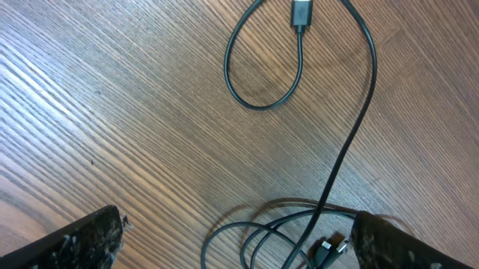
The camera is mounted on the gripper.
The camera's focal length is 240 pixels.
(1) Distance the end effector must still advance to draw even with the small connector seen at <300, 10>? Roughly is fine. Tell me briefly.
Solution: About 0.13 metres.
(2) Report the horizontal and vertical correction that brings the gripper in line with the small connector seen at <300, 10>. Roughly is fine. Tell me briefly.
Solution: Adjust 0.05 metres right and 0.08 metres up.
